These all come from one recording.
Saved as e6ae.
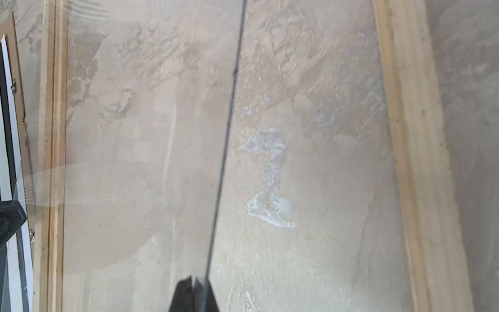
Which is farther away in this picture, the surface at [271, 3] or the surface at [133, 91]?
the surface at [133, 91]
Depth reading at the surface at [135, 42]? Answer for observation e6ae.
24.6 cm
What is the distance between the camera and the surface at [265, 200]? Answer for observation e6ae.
19.2 cm
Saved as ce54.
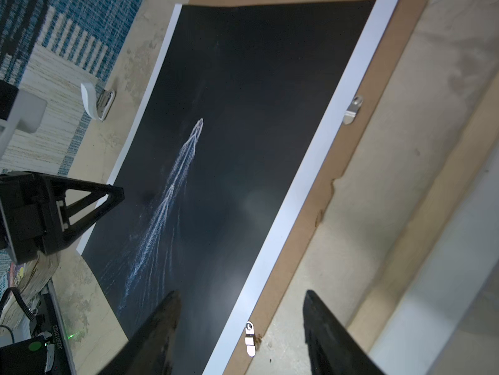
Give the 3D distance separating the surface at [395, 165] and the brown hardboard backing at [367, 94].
5.7 cm
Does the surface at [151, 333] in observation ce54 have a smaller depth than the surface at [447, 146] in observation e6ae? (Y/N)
Y
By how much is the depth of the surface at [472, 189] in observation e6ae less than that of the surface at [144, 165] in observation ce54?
14.3 cm
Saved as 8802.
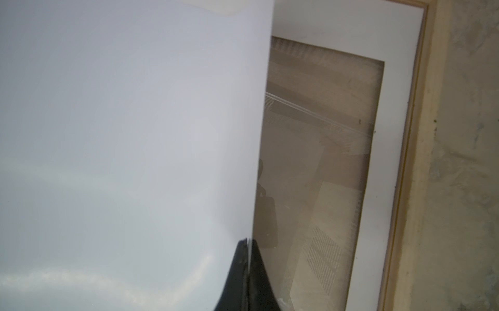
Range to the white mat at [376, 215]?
15.5 cm
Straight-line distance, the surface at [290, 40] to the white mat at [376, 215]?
16.5 cm
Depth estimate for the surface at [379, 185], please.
15.6 cm
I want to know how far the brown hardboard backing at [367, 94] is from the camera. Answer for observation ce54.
16.6 cm
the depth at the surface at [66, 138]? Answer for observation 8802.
11.4 cm
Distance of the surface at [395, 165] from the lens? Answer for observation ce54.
15.1 cm
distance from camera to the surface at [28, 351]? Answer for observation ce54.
31.2 cm
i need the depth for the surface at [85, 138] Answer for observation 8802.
11.3 cm
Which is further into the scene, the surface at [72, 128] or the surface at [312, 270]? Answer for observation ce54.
the surface at [72, 128]
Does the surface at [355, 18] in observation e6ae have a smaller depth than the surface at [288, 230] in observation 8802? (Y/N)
N
